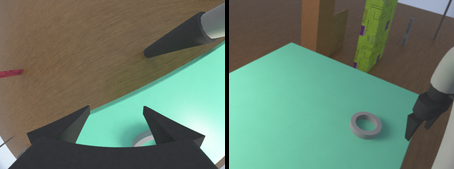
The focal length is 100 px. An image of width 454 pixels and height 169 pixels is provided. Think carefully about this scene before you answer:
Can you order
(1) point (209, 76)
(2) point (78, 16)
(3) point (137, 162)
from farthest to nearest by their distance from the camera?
(2) point (78, 16) → (1) point (209, 76) → (3) point (137, 162)

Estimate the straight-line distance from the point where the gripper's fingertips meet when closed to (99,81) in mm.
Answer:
729

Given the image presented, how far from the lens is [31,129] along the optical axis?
43.83 inches

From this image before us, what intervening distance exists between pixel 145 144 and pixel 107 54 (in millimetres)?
747

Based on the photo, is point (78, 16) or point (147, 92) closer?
point (147, 92)

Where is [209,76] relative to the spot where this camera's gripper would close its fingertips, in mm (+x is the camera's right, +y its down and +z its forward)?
(258, -63, 22)

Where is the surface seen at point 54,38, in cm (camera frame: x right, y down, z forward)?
(-60.0, -47.7, 84.0)

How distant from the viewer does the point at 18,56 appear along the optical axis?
916mm

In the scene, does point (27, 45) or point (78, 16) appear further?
point (27, 45)

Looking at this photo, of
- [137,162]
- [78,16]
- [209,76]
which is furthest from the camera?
[78,16]

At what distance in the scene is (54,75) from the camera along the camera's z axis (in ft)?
2.985

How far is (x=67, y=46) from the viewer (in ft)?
2.778

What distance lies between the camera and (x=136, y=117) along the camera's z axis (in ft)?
0.723

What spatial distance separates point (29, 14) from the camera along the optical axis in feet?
2.626

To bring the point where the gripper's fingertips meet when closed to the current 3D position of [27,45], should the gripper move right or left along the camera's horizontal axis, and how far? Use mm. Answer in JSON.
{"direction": "left", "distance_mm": 1076}

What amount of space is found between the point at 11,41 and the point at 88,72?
57.41 inches

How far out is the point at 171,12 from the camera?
695 mm

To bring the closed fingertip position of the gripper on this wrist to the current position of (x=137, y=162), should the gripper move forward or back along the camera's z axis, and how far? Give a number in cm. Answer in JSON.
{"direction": "back", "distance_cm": 13.0}

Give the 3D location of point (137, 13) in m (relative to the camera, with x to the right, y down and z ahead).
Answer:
(0.226, -0.649, 0.738)

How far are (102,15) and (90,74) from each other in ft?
1.839

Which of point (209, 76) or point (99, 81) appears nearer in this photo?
point (209, 76)

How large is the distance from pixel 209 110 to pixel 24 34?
5.820 feet

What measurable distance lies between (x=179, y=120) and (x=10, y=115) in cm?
240.4

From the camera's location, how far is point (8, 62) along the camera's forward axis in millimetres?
955

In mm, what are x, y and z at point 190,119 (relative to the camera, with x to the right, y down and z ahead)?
(216, 97, 210)

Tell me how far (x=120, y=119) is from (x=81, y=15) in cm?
98.4

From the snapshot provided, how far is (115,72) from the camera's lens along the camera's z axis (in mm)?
855
